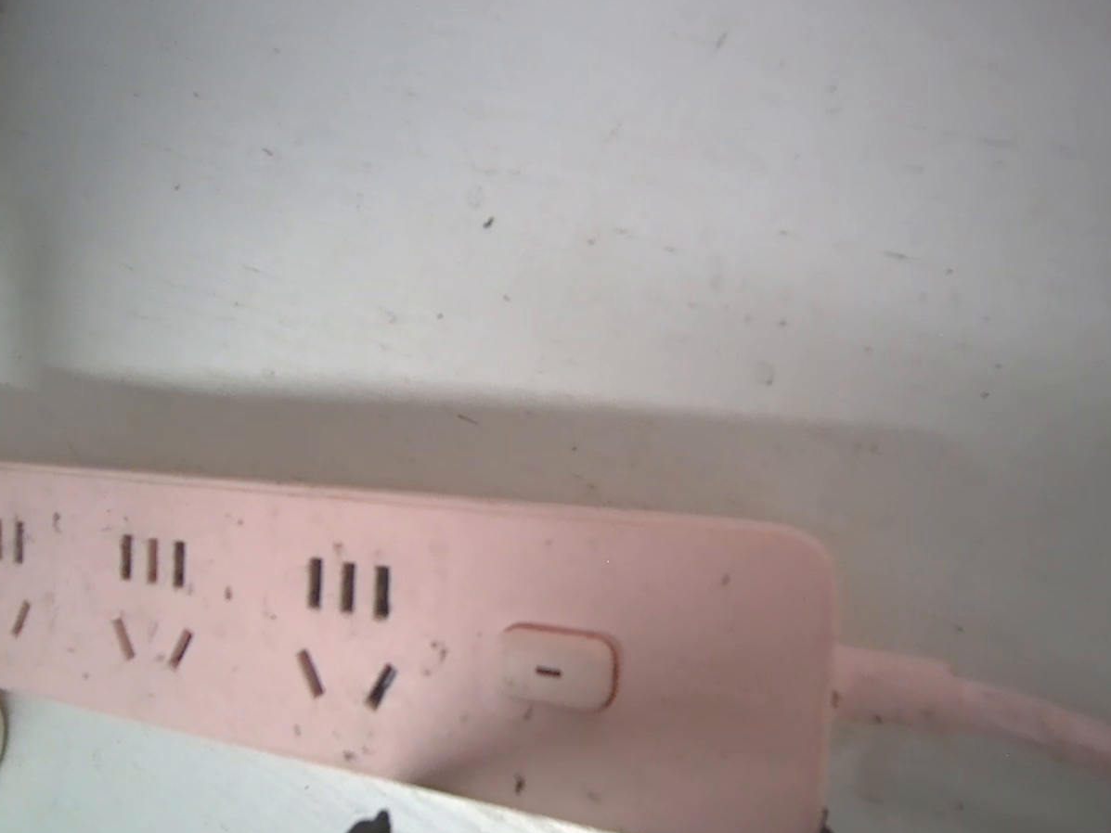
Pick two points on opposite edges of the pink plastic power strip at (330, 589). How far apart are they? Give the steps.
Real size ≈ 4.3 cm
Edge pixels: (307, 759), (344, 490)
Size in the image = √((344 − 307)² + (759 − 490)²) = 272 px
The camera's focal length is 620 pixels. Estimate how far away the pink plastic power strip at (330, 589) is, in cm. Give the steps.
Depth = focal length × real size ÷ size in the image = 620 × 4.3 ÷ 272 = 9.8 cm
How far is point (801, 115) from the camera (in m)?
0.103
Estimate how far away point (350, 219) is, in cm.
12.7
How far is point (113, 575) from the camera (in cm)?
11.6
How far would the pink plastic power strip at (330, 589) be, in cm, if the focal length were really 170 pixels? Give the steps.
Depth = focal length × real size ÷ size in the image = 170 × 4.3 ÷ 272 = 2.7 cm
